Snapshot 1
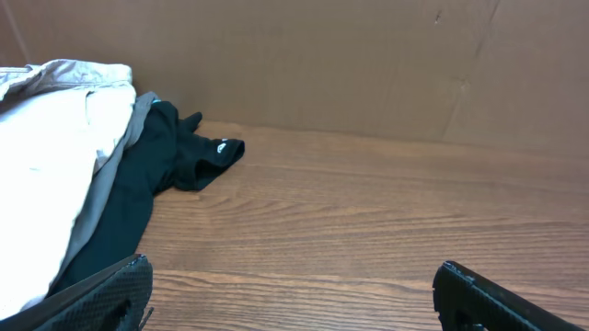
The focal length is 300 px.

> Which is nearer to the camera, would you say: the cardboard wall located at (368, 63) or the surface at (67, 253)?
the surface at (67, 253)
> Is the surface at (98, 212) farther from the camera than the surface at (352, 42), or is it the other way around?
the surface at (352, 42)
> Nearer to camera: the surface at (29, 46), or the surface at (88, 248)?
the surface at (88, 248)
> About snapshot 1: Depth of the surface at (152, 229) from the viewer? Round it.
approximately 0.33 metres
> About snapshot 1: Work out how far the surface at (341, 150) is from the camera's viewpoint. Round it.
approximately 0.57 metres
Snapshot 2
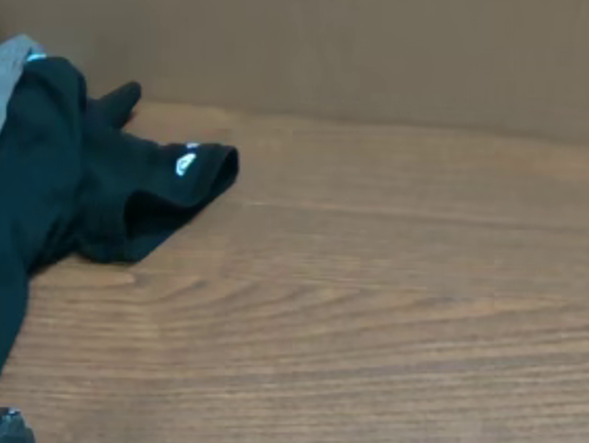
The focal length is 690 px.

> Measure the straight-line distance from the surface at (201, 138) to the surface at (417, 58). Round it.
approximately 0.20 metres
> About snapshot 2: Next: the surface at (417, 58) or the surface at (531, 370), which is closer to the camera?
the surface at (531, 370)
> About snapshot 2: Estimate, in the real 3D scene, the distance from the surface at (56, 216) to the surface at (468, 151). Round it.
approximately 0.34 metres
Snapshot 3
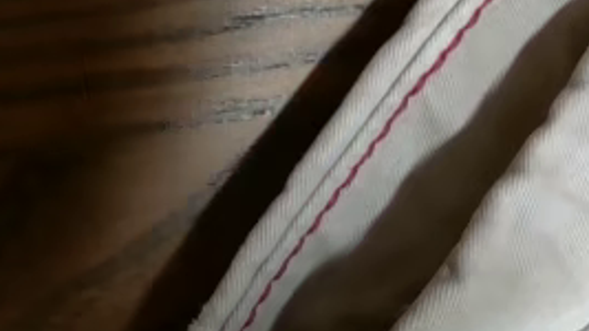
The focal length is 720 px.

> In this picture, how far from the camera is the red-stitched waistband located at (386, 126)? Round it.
approximately 0.10 metres
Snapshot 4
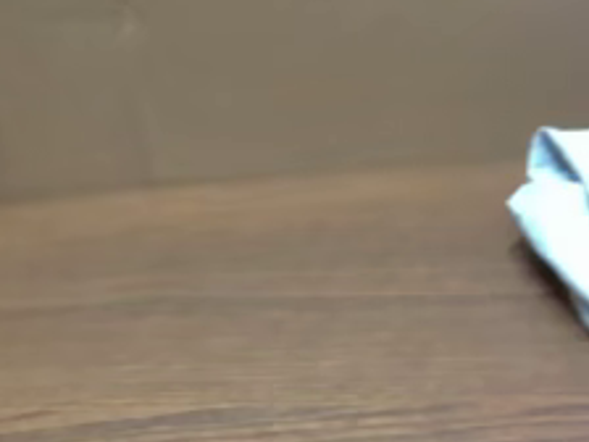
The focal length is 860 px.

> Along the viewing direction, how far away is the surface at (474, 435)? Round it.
approximately 0.41 metres
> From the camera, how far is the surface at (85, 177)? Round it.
approximately 0.65 metres
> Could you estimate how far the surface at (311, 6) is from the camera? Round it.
approximately 0.58 metres
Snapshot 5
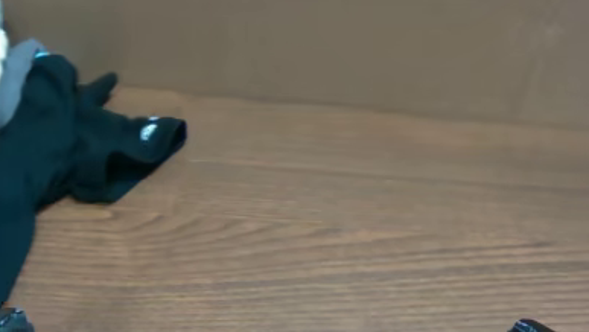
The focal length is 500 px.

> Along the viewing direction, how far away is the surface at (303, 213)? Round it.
approximately 0.43 metres
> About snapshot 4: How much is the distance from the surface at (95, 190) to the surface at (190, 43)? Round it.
approximately 0.14 metres
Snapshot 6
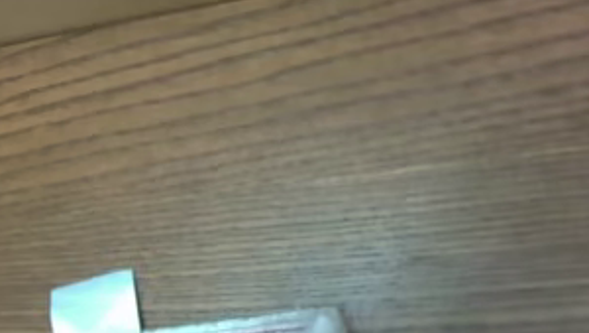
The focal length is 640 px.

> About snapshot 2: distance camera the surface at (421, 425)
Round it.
approximately 0.32 metres
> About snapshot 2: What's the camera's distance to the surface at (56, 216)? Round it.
approximately 0.41 metres
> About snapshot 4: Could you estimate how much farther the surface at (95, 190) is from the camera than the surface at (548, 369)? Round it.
approximately 0.21 metres
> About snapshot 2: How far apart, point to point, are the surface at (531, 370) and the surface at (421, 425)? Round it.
approximately 0.08 metres
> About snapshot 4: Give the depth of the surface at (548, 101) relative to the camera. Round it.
approximately 0.62 metres
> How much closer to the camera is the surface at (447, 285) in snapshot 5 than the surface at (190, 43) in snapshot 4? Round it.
0.22 metres
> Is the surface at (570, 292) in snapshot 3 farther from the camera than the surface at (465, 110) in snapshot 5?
no
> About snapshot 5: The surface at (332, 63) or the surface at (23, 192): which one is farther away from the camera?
the surface at (332, 63)
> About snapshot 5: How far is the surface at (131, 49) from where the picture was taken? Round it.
approximately 0.57 metres
